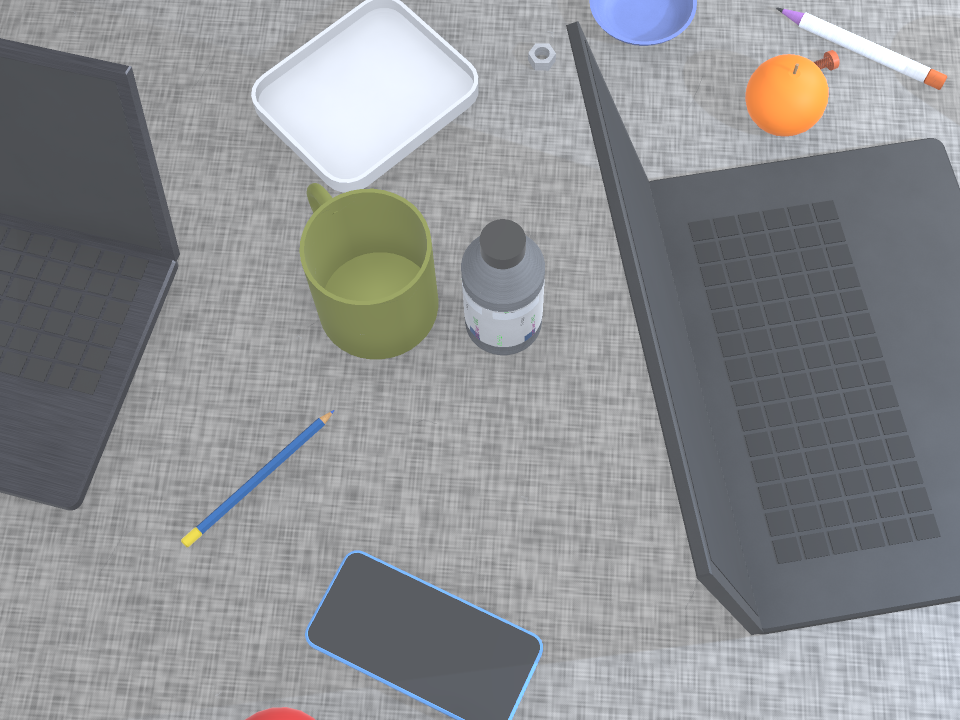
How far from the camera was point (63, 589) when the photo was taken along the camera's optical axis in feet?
2.771

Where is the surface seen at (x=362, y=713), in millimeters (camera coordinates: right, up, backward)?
(-76, -229, -808)

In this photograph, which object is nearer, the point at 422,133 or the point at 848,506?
the point at 848,506

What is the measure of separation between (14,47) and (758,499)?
56.8cm

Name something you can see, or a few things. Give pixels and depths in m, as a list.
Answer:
- tray (365, 93): 0.996 m
- laptop (800, 367): 0.884 m

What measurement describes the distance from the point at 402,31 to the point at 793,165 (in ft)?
1.091

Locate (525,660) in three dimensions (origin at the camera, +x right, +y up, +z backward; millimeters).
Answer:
(30, -195, -811)

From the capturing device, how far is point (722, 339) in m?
0.893

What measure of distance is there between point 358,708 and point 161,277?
1.138 feet

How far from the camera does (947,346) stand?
88.9 cm

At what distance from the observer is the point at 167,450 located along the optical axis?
0.883 m

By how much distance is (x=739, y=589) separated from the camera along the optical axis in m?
0.732

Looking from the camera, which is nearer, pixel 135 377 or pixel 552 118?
pixel 135 377

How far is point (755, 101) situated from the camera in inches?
37.12

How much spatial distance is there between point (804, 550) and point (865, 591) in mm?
46

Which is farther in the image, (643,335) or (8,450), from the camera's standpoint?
(8,450)

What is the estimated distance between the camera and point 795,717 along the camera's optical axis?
80.1 cm

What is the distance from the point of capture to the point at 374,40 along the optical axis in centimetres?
101.6
